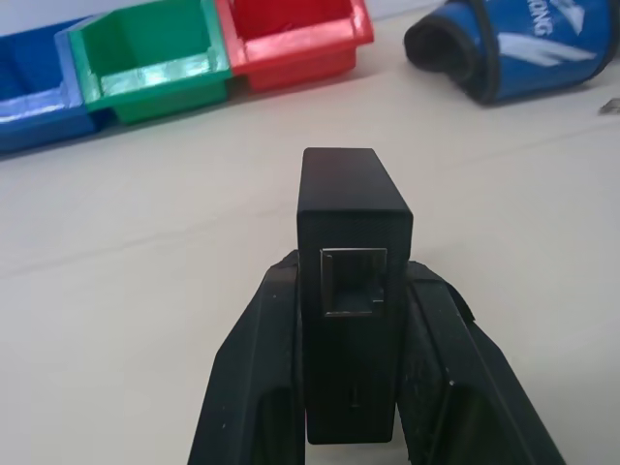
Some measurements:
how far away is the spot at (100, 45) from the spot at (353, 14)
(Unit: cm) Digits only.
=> 21.0
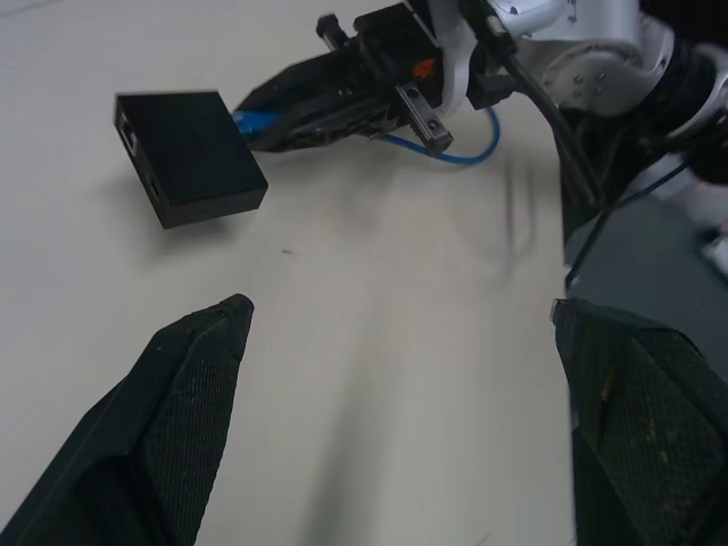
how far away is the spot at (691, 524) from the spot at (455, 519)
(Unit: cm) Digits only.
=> 13.4
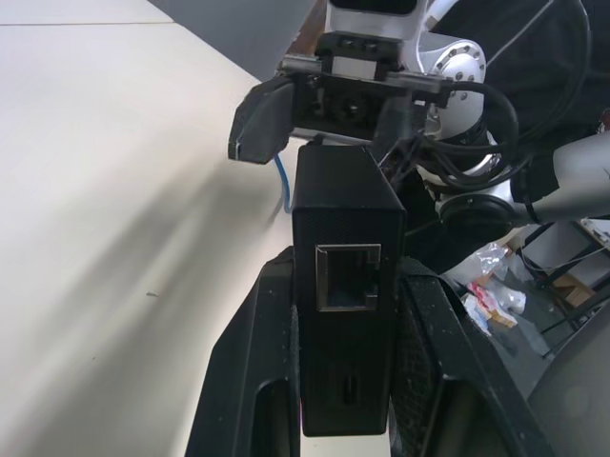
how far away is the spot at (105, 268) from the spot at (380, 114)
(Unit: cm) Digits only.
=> 16.1
